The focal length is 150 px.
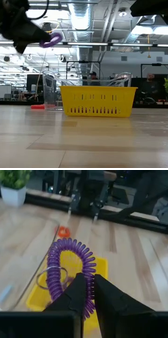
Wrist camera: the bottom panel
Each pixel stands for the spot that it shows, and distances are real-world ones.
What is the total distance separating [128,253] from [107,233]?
4.69 inches

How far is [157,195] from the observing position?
0.549 metres

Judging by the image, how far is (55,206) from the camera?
2.027ft

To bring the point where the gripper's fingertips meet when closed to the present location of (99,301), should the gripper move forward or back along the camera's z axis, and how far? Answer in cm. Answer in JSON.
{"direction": "back", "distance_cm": 2.5}

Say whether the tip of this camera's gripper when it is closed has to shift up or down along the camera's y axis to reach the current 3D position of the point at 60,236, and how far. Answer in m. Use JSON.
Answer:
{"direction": "up", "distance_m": 0.072}

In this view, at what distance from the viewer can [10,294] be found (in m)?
0.274

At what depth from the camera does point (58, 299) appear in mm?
67

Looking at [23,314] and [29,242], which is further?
[29,242]

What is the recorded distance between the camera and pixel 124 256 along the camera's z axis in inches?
17.52

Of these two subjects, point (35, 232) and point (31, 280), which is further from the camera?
point (35, 232)

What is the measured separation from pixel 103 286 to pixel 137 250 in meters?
0.432

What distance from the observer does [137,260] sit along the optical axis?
0.442 m

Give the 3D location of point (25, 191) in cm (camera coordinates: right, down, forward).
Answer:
(-22.7, -24.2, 57.4)

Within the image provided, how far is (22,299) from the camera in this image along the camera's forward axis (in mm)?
270

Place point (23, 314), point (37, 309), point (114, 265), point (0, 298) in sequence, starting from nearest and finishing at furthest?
point (23, 314) < point (37, 309) < point (0, 298) < point (114, 265)

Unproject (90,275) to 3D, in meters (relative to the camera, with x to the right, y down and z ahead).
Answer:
(0.005, 0.015, 0.107)

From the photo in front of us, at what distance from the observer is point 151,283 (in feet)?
1.227

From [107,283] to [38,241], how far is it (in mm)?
365

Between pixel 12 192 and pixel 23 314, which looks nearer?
pixel 23 314

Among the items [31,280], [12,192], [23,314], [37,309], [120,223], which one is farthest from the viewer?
[120,223]

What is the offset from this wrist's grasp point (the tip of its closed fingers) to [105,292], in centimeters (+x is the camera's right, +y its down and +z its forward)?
(0.6, -0.1, -3.3)

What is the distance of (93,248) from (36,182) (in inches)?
147.99

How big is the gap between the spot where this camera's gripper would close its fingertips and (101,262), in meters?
0.208

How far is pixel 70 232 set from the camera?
496 mm

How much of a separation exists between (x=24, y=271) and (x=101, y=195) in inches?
17.00

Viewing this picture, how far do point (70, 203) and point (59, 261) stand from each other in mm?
561

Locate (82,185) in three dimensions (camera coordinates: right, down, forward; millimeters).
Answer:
(-5, -251, 551)
